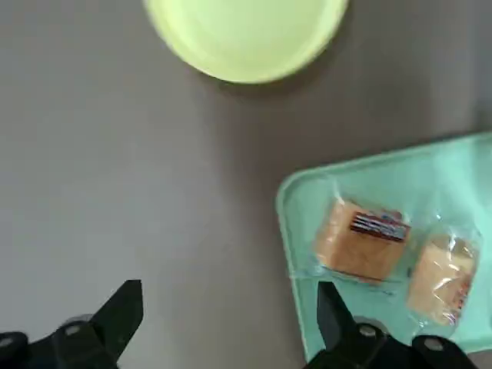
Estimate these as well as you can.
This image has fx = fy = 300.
- Move the jaws to point at the yellow plate near (x=246, y=34): how far each way?
- right by 5 mm; up by 183 mm
- Give the along-axis distance from the fingertip plane to the yellow plate near (x=246, y=34).
- 160 mm
